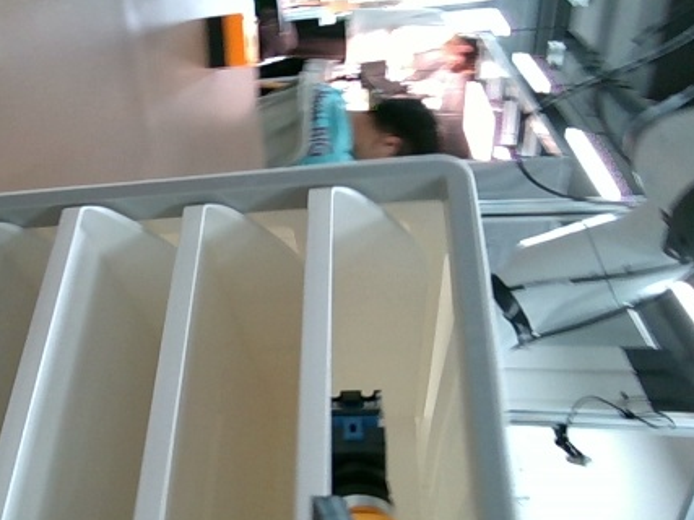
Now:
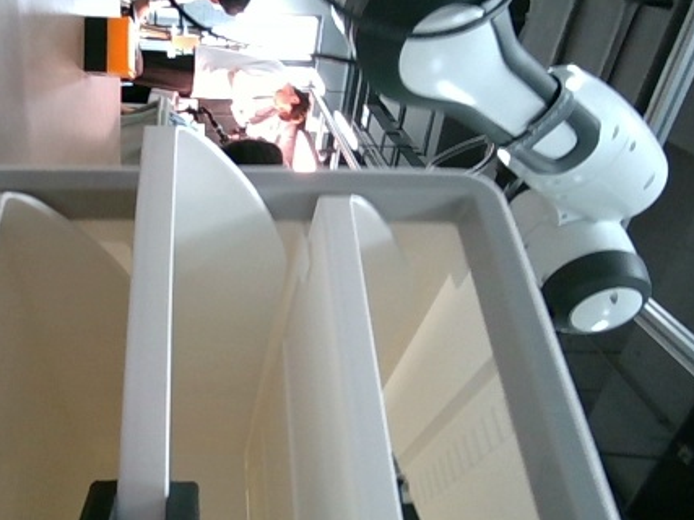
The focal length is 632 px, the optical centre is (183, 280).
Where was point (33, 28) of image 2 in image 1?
[148, 46]
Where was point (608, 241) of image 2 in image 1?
out of view
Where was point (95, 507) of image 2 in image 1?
on the gripper
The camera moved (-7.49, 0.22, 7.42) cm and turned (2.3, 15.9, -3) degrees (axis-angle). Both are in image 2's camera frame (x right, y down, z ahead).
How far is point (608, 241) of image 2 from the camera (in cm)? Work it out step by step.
Match in image 1: out of view, so can't triangulate
Depth ≈ 59.9 cm
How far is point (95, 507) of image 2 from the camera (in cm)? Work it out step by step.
Match in image 1: it moves with the camera, so can't triangulate
Depth ≈ 14.6 cm
